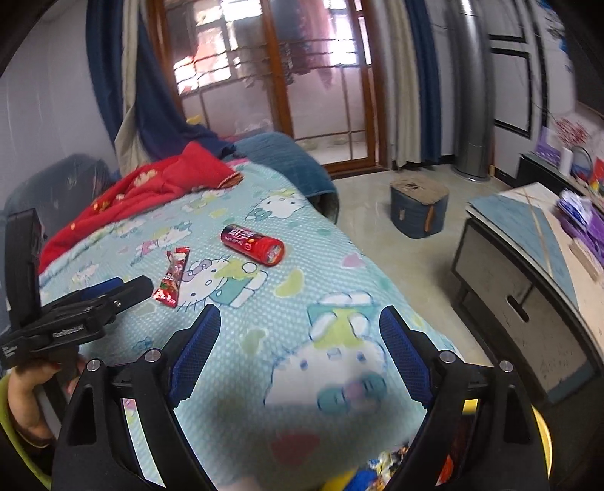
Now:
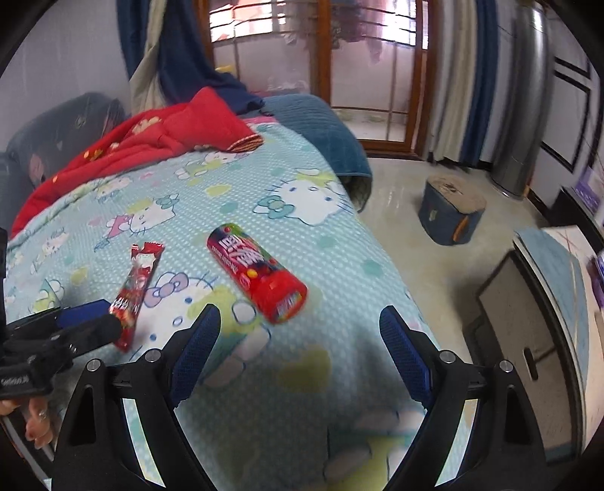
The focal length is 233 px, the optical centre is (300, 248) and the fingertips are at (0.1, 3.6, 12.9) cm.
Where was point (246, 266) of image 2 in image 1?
[247, 238]
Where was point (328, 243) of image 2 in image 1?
[295, 224]
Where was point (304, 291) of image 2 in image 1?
[282, 244]
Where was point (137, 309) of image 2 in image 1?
[179, 283]
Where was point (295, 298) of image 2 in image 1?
[277, 249]
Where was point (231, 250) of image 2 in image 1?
[237, 234]
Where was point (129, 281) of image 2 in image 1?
[171, 269]
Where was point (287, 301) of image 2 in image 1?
[273, 250]
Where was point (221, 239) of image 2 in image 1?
[230, 231]
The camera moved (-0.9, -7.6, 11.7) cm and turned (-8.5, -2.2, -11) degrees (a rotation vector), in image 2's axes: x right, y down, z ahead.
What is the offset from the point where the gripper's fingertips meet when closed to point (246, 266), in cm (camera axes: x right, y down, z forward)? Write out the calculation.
Same point in image 1: (247, 238)
Lens distortion: small
Corrected for the turn = (247, 238) rotated by (8.5, 2.2, 11) degrees = (262, 194)
Parallax in y = 194 − 266 = -72 px
Pixels from centre = 194 − 248 = -54 px
Depth = (focal length × move down − pixels from centre × move ahead) / parallax = (233 × (-7.6) − (-54) × 11.7) / (-72) = (-1770.8 − (-631.8)) / (-72) = -1139 / (-72) = 15.8 cm
Right of the camera = (x − centre x) × depth / focal length = (246 − 300) × 15.8 / 233 = -3.7 cm
Down from the camera = (y − centre y) × depth / focal length = (266 − 248) × 15.8 / 233 = 1.2 cm
Offset = (right, down, depth) − fingertips = (-3.7, 1.2, 15.8) − (0.1, 3.6, 12.9) = (-3.8, -2.4, 2.9) cm
Would closing now pinch that exact spot? no
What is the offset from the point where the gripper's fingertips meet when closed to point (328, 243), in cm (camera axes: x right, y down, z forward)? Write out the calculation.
Same point in image 1: (295, 224)
Lens distortion: small
Corrected for the turn = (295, 224) rotated by (8.5, 2.2, 11) degrees = (312, 189)
Parallax in y = 189 − 243 = -54 px
Pixels from centre = 189 − 248 = -59 px
Depth = (focal length × move down − pixels from centre × move ahead) / parallax = (233 × (-7.6) − (-59) × 11.7) / (-54) = (-1770.8 − (-690.3)) / (-54) = -1080.5 / (-54) = 20.0 cm
Right of the camera = (x − centre x) × depth / focal length = (328 − 300) × 20.0 / 233 = 2.4 cm
Down from the camera = (y − centre y) × depth / focal length = (243 − 248) × 20.0 / 233 = -0.4 cm
Offset = (right, down, depth) − fingertips = (2.4, -0.4, 20.0) − (0.1, 3.6, 12.9) = (2.3, -4.0, 7.1) cm
Would closing now pinch that exact spot? no
